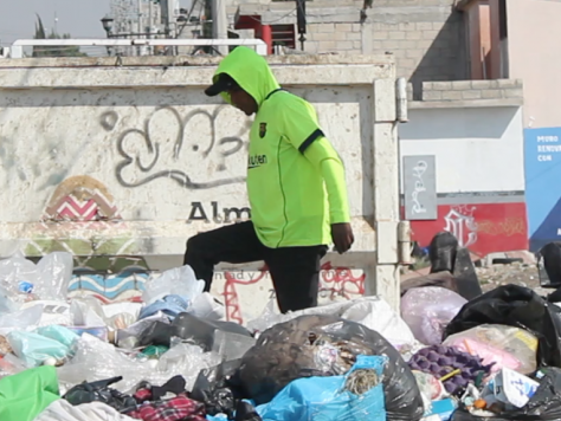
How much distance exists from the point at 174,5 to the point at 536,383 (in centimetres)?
2927

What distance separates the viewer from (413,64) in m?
30.6

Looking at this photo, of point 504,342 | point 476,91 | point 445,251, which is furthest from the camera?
point 476,91

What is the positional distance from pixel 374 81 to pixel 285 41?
39.0 feet

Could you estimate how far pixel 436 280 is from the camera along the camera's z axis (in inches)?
269

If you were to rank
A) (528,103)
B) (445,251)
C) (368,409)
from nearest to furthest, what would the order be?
(368,409)
(445,251)
(528,103)

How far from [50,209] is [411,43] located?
81.9 feet

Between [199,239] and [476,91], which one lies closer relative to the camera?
[199,239]

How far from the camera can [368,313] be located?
196 inches

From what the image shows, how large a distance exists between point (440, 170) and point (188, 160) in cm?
1262

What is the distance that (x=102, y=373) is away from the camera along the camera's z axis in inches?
176

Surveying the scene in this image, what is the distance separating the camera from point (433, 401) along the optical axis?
429 centimetres

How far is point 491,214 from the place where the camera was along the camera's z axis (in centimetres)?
1893

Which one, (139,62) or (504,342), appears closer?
(504,342)

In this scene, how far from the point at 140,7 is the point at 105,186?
167ft

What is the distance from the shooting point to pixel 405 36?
30526 mm

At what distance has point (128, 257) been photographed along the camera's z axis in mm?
6489

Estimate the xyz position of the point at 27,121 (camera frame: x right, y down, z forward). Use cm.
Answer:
(-145, -51, 649)

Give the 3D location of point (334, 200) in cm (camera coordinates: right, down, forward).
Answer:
(24, -4, 508)

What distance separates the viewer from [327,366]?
4029 millimetres

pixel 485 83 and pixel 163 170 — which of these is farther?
pixel 485 83

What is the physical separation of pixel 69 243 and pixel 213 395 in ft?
8.54

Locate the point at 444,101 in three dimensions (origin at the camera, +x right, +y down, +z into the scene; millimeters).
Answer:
(2727, -1825, 19218)
